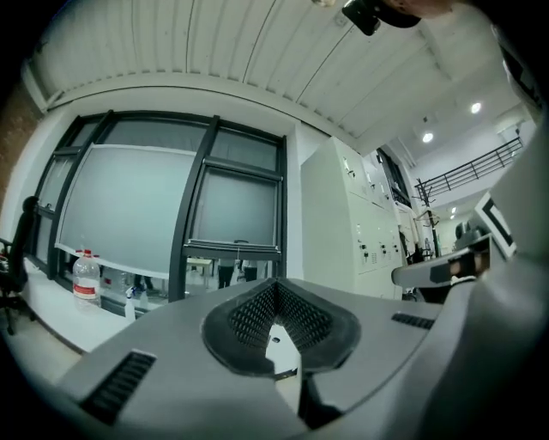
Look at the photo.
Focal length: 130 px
what is distance of the surface at <288, 215> to the camera
A: 1.3 metres
B: 0.8 metres
A
Guess how far the surface at <249, 135> is from the lens.
A: 3.3 metres
B: 1.6 metres
B
Is the surface at <373, 144> or the surface at <179, 142> the nearer one?
A: the surface at <179, 142>
B: the surface at <373, 144>
A
Which is the closer of the two, the surface at <216, 247> or the surface at <304, 135>?
A: the surface at <304, 135>
B: the surface at <216, 247>
B
The surface at <295, 204> is how far from the camera?
A: 1.2 metres
B: 1.6 metres
A
Any idea how far the surface at <304, 135> is from the surface at <295, 204>?
A: 1.0 metres
B: 0.7 metres
A
Please compute the straight-line distance between the surface at <179, 142> and the surface at <373, 144>.
A: 2.8 metres
B: 4.2 metres
A
